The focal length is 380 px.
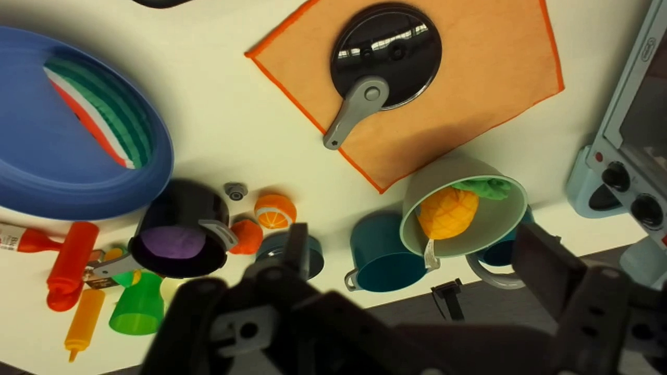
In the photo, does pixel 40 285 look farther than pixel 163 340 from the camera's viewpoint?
Yes

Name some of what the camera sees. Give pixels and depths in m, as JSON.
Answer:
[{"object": "black pot", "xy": [185, 203], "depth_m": 0.479}, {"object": "lid", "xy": [388, 54], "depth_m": 0.404}, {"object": "orange cloth", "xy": [487, 67], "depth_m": 0.441}]

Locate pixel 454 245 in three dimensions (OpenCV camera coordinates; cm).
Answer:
(17.5, 8.3, 55.9)

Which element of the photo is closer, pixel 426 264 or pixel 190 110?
pixel 190 110

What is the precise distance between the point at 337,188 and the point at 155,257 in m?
0.26

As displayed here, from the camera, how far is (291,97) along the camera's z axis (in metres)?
0.44

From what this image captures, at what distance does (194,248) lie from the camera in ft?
1.67

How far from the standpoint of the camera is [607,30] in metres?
0.43

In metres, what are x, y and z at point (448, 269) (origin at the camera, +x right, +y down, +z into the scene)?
(0.229, 0.163, 0.769)

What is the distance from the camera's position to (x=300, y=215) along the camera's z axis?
0.59m

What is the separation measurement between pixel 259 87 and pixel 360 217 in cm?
27.8

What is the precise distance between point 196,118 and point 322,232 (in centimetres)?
27.8

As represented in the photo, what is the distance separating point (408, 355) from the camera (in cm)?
7.5

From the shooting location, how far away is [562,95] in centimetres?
48.9

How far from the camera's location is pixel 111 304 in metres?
0.71

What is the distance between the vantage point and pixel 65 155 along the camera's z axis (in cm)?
45.1

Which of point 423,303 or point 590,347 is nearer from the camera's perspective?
point 590,347

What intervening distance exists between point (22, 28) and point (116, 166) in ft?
0.56
